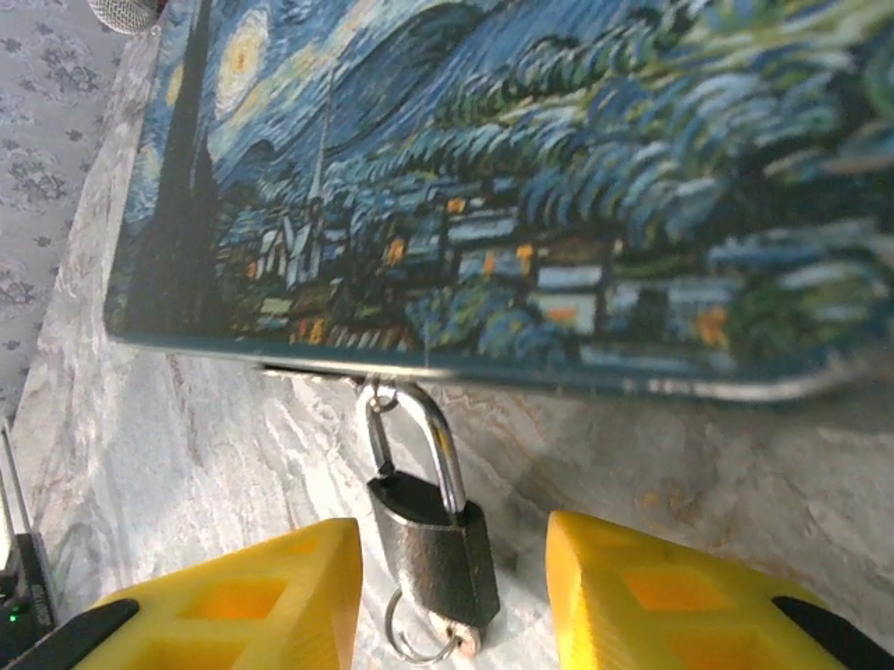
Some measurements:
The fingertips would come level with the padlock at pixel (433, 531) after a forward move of 15 mm.
